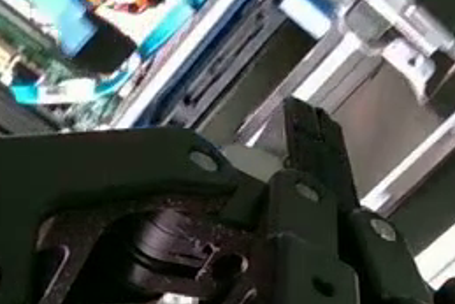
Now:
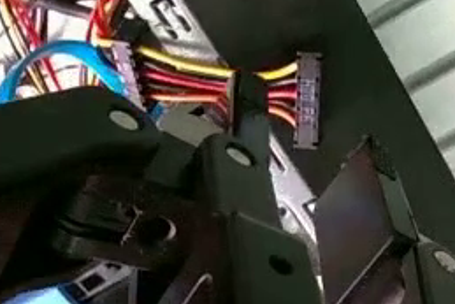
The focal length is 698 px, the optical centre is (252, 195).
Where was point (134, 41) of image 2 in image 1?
out of view
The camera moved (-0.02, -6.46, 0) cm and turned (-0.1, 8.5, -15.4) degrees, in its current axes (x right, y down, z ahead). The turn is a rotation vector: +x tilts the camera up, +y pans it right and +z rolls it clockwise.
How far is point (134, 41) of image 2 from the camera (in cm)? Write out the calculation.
Same point in image 1: out of view, so can't triangulate
Depth ~ 17.4 cm
